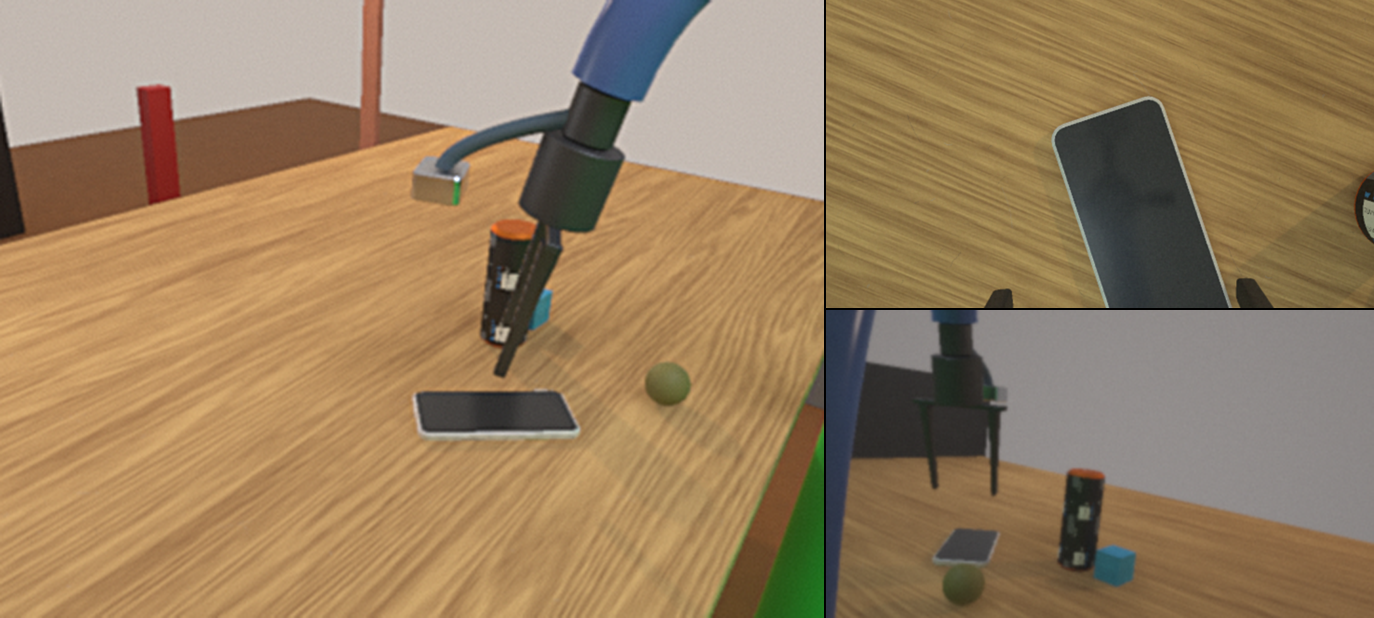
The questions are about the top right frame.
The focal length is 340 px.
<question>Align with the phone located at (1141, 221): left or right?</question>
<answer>right</answer>
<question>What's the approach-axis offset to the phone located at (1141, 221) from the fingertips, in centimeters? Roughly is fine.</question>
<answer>7 cm</answer>
